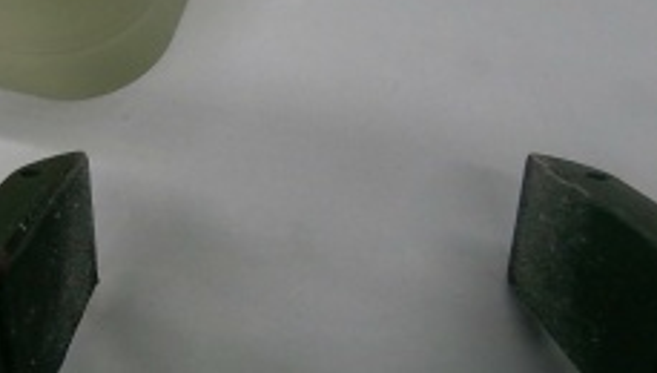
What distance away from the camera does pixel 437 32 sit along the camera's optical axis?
0.447 ft

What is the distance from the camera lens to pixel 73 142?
4.67 inches

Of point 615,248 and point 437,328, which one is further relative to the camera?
point 437,328

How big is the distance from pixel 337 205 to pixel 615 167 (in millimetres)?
53

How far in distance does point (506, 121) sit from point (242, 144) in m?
0.052

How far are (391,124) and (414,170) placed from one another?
0.011m

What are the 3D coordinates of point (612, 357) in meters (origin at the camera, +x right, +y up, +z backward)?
(0.033, -0.020, -0.078)

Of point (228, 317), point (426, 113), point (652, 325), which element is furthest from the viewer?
point (426, 113)

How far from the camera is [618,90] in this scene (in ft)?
0.433

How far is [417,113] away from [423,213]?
0.022 metres

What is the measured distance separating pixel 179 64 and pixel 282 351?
0.208ft

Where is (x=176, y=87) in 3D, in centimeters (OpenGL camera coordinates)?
(-3.2, 2.1, -12.6)

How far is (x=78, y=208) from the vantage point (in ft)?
0.277

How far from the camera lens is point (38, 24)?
106 millimetres

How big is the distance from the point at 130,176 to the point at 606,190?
0.080 metres

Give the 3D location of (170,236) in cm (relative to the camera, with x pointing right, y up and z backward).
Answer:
(-2.9, -0.9, -11.1)

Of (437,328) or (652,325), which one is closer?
(652,325)

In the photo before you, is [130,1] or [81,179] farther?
[130,1]

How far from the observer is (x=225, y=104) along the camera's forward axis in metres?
0.125

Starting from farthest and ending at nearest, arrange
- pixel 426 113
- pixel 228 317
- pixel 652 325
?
pixel 426 113 → pixel 228 317 → pixel 652 325

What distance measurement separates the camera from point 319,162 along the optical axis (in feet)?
0.395

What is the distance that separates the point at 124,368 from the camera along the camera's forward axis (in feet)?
0.329

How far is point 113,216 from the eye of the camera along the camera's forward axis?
0.368 feet
